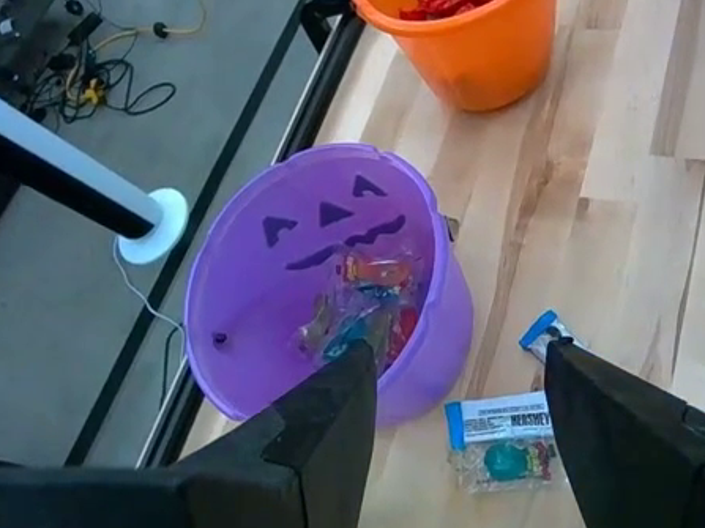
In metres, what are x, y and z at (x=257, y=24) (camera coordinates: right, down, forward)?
(-0.380, -0.985, 2.172)

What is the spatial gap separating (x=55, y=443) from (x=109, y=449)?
0.783 ft

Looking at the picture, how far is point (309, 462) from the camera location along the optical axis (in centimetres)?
6.2

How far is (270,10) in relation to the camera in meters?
2.174

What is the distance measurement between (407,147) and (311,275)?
0.156m

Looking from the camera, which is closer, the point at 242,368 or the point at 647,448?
the point at 647,448

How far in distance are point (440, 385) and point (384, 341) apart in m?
0.064

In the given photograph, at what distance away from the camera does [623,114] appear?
15.61 inches

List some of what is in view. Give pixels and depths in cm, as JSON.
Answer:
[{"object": "purple bucket", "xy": [320, 284], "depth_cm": 43.2}]

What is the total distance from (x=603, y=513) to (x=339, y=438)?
44 mm

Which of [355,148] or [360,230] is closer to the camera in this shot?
[355,148]

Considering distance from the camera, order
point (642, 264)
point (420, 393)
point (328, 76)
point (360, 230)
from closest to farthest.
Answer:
1. point (420, 393)
2. point (642, 264)
3. point (360, 230)
4. point (328, 76)

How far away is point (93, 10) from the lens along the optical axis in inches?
110.54

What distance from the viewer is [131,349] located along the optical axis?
5.778 ft

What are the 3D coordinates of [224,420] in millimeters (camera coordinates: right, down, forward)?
(-108, 134, 453)

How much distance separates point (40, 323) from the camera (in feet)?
6.624

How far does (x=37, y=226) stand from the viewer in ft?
7.459

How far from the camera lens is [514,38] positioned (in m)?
0.364
